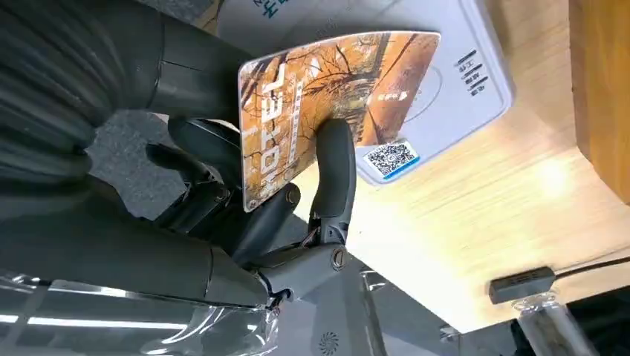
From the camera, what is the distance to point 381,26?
0.505 ft

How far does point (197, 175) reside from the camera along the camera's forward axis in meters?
0.15

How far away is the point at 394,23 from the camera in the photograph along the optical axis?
0.501 feet

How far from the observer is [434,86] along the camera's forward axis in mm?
180

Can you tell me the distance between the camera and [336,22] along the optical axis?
0.15 m

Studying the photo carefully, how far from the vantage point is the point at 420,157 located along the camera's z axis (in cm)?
22.1

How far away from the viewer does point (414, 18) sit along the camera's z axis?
0.15m
